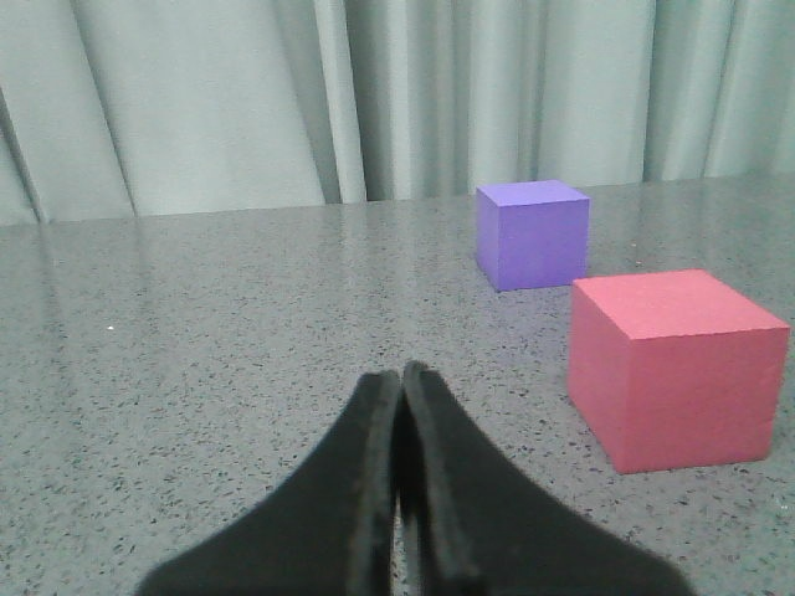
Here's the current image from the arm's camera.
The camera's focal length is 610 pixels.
<question>How far does the purple cube at [531, 222] lie from the point of view of this shot?
a: 243 mm b: 395 mm</question>
<answer>b: 395 mm</answer>
<question>how far apart the purple cube at [531, 222] and the pink-red cube at [677, 359]
a: 87 mm b: 269 mm c: 185 mm d: 127 mm</question>
<answer>c: 185 mm</answer>
<question>Checking: how far is the pink-red cube at [677, 359] from my camera right now?
a: 140 mm b: 222 mm</question>
<answer>b: 222 mm</answer>
<question>width of the purple cube at [531, 222]?
a: 42 mm b: 78 mm c: 23 mm</question>
<answer>b: 78 mm</answer>
